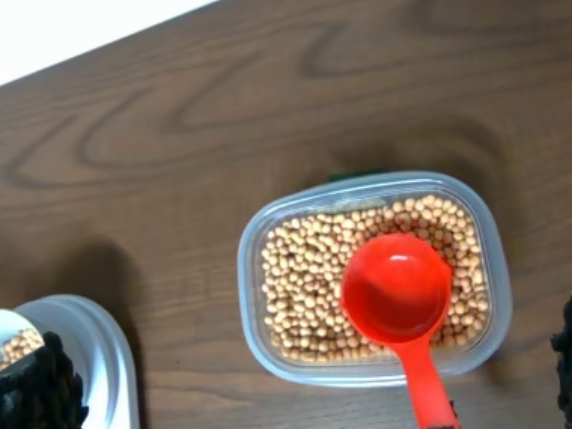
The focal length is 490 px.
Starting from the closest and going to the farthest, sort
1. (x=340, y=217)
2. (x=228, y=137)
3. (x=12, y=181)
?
1. (x=340, y=217)
2. (x=228, y=137)
3. (x=12, y=181)

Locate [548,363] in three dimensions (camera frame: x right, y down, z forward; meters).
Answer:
(0.170, 0.096, 0.313)

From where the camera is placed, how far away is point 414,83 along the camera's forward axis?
0.37 m

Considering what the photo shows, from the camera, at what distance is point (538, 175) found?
13.02 inches

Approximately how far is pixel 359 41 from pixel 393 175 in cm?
15.4

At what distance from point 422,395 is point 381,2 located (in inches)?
11.90

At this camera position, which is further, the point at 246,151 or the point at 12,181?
the point at 12,181

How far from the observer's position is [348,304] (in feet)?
0.98

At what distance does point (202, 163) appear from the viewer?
429 mm

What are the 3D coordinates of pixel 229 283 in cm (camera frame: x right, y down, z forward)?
(-4.5, 5.6, 40.3)

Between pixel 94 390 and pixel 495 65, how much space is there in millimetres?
394

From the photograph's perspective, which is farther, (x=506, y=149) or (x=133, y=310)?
(x=133, y=310)

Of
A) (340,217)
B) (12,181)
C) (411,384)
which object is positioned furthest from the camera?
(12,181)

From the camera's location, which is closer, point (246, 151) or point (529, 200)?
point (529, 200)

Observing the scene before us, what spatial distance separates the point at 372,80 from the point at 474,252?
16.7 cm

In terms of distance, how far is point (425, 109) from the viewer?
1.201 ft

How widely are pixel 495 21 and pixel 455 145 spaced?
4.00 inches

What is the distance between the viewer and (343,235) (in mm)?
329

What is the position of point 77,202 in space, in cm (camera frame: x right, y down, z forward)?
(-19.9, -1.2, 47.3)

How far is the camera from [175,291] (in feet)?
1.38

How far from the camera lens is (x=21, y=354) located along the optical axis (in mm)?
407

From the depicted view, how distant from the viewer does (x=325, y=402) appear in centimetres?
36.1

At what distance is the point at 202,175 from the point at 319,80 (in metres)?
0.13
